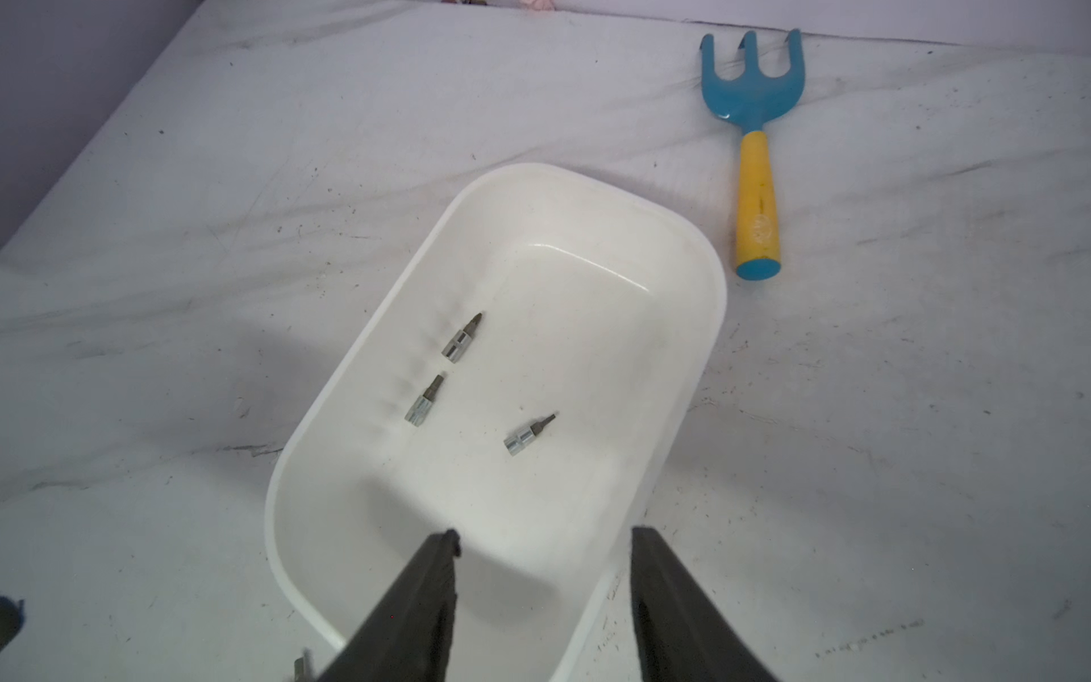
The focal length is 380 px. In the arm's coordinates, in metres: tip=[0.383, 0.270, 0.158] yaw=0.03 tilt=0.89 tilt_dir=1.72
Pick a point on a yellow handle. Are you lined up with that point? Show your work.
Yellow handle: pixel (757, 194)
Where the gripper would land if lowered vertically: (574, 531)
Error right in the image ≈ 0.128 m
Error up in the image ≈ 0.189 m
Image right, in the arm's axes = (cos(yaw), sin(yaw)) = (cos(0.03), sin(0.03)) = (1.000, 0.030)
Image up, in the arm's axes = (-sin(yaw), cos(yaw)) = (-0.030, 1.000)
Move = error right × image right + error up × image up = 0.128 × (1.000, 0.030) + 0.189 × (-0.030, 1.000) = (0.122, 0.193) m
Target = tip + move = (0.383, 0.270) + (0.122, 0.193) = (0.505, 0.463) m
Distance to move = √(0.122² + 0.193²) = 0.228 m
Lined up (within 0.02 m)? 0.228 ≥ 0.02, so no
